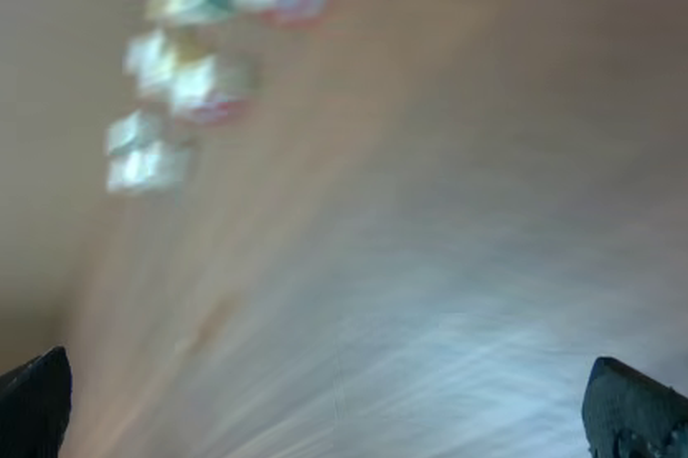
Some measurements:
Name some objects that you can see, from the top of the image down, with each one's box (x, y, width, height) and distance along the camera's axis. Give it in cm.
1. small white box: [168, 54, 88, 70]; 34.7 cm
2. small white box: [107, 142, 83, 52]; 43.5 cm

